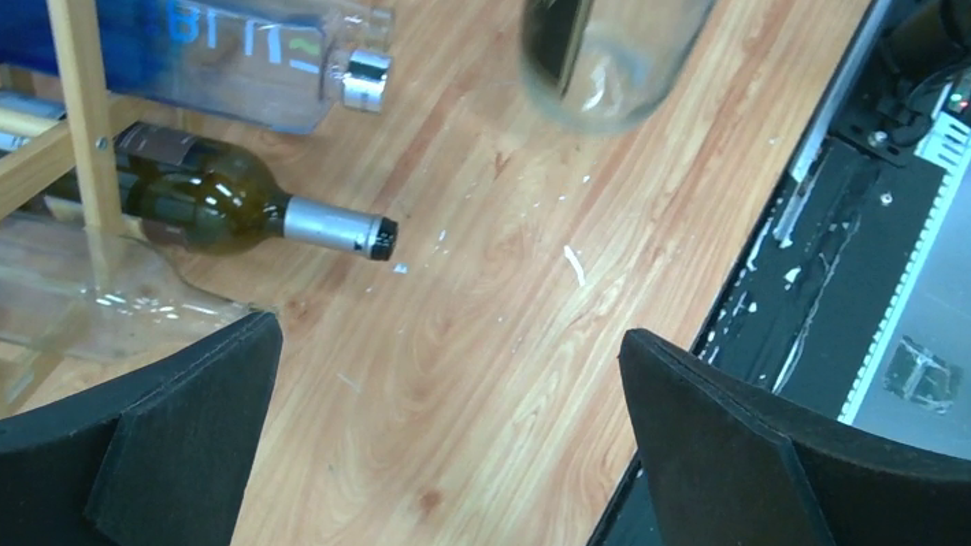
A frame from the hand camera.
Query: which way must the dark green bottle at (x=229, y=192) travel sideways to end up centred in the photo?
[a] right
[b] left
Result: a
Query: quick one: does the rack at (x=78, y=88) move right or left to get to the dark green bottle at (x=229, y=192)?
[a] left
[b] right
Result: b
Query: in the photo, does the dark green bottle at (x=229, y=192) have to go down or up to get to the rack at (x=78, y=88)?
[a] up
[b] down
Result: a
